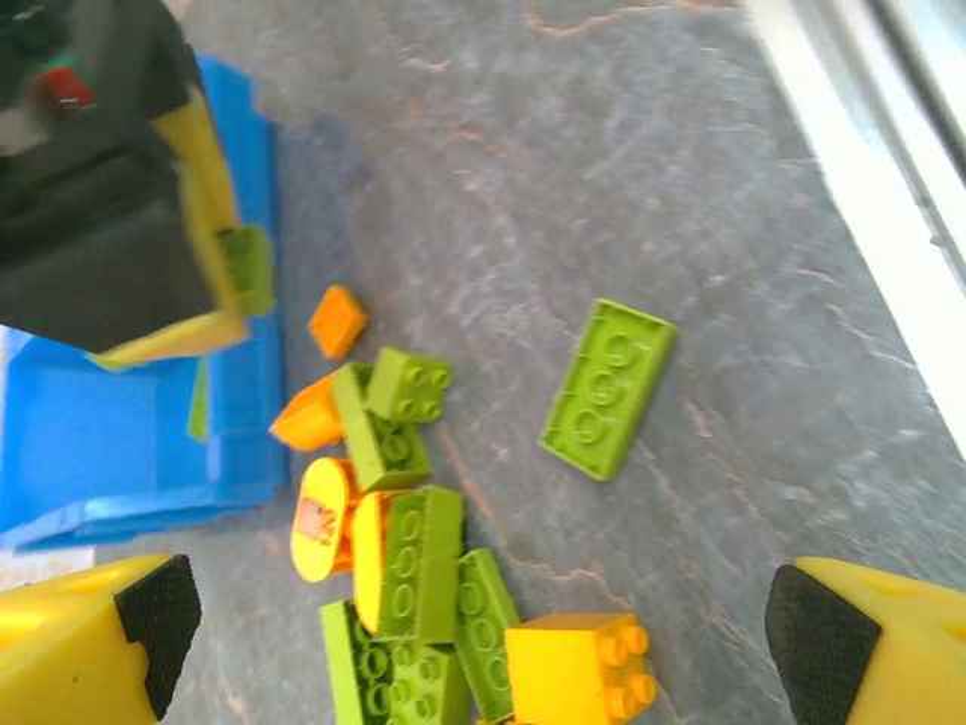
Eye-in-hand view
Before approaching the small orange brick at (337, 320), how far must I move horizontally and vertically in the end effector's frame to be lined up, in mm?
left 86, then down 56
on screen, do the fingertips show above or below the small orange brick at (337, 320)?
below
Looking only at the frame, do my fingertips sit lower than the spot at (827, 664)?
no
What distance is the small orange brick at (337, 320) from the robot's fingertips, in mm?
272
